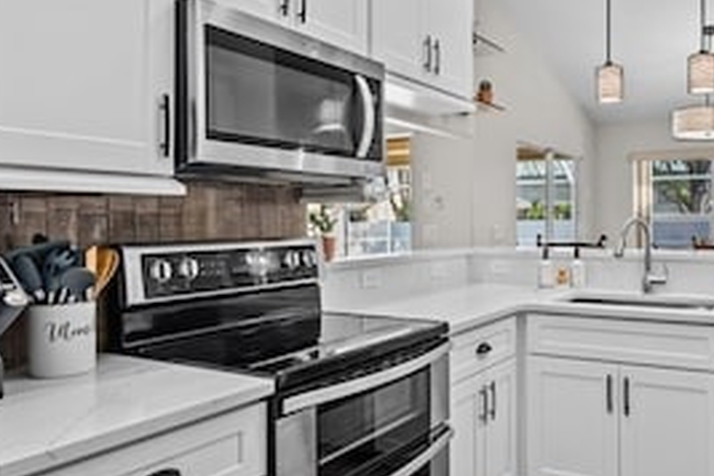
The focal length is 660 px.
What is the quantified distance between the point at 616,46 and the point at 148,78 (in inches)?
205

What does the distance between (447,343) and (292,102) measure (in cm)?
92

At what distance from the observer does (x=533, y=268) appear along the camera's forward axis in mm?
3433

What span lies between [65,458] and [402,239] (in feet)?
8.78

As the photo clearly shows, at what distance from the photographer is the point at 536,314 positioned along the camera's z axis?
275 cm

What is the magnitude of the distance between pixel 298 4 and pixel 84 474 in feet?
4.71

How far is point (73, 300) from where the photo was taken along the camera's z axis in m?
1.74

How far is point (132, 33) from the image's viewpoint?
171cm

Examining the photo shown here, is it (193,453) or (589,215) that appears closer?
(193,453)

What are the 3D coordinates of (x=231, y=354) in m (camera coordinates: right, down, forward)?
(-0.29, 0.30, 1.87)

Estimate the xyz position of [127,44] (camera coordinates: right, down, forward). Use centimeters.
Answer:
(-50, -46, 170)

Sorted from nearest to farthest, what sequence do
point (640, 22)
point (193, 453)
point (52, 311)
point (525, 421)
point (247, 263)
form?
point (193, 453) < point (52, 311) < point (247, 263) < point (525, 421) < point (640, 22)

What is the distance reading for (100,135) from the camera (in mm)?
1660

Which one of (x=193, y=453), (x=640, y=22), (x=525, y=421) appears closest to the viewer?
(x=193, y=453)

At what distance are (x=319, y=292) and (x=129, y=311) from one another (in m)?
0.75

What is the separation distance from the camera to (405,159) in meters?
3.82

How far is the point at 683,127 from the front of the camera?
4191 millimetres

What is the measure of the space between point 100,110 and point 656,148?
7313 millimetres

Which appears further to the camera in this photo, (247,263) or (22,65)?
(247,263)

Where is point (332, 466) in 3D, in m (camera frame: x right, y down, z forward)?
(-0.03, 0.57, 1.74)

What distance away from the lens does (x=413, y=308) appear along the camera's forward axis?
2.74 m

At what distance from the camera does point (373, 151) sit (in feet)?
7.65

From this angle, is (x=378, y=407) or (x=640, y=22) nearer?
(x=378, y=407)
